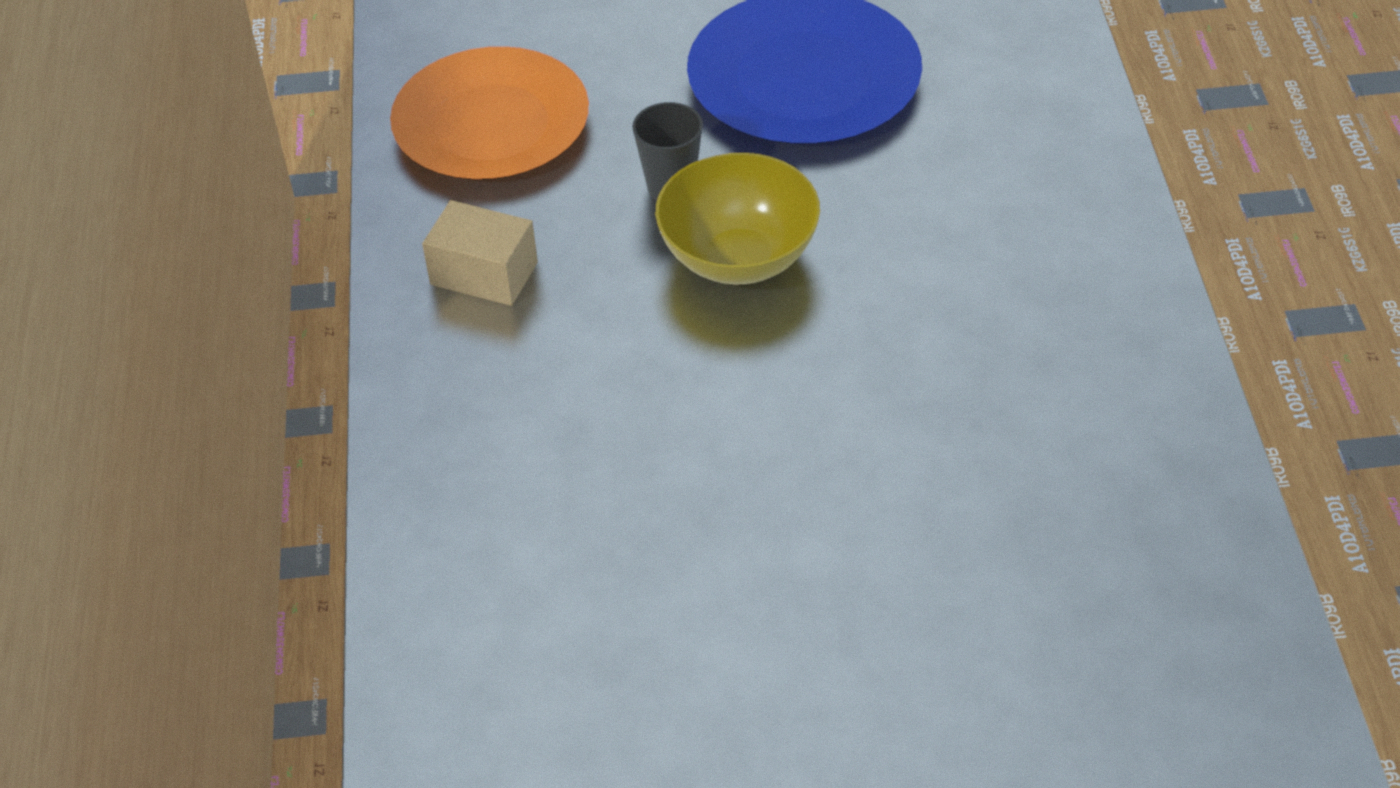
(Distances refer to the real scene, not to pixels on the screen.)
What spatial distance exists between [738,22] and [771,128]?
182mm

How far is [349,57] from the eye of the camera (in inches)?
135.55

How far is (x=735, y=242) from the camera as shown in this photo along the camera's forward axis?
82.59 inches

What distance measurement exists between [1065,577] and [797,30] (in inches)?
31.11

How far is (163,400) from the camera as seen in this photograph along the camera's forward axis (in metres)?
2.142

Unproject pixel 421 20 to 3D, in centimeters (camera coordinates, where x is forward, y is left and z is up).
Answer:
(235.8, 32.0, 42.9)

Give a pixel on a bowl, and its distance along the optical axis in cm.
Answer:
(738,216), 211.7 cm

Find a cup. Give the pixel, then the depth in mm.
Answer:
(666,141), 2149 mm

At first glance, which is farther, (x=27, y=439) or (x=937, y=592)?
(x=937, y=592)

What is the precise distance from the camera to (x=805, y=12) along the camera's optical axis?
232.6cm

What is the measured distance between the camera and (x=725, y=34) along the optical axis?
2302 mm

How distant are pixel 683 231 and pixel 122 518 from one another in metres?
0.618

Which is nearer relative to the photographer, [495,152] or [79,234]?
[79,234]

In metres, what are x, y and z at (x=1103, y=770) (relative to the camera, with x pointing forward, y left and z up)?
(1.686, -0.331, -0.309)

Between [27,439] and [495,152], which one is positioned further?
[495,152]

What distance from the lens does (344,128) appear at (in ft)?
10.910

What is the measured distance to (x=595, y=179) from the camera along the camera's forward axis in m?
2.173

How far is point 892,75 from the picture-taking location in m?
2.250

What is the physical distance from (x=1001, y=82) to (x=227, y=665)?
1088mm
